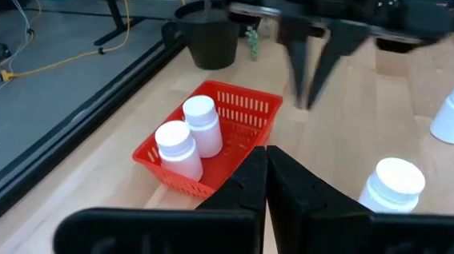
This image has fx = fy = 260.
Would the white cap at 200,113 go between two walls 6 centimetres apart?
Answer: Yes.
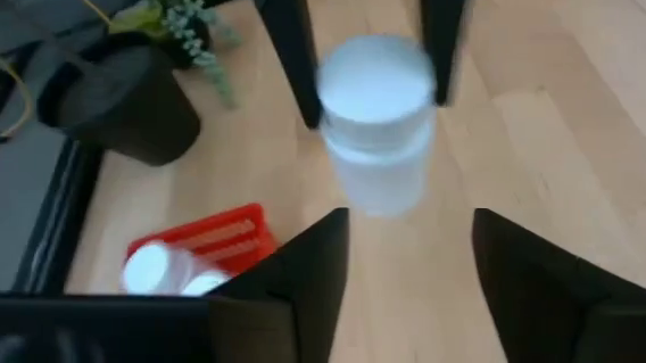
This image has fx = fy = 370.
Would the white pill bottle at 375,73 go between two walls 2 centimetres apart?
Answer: No.
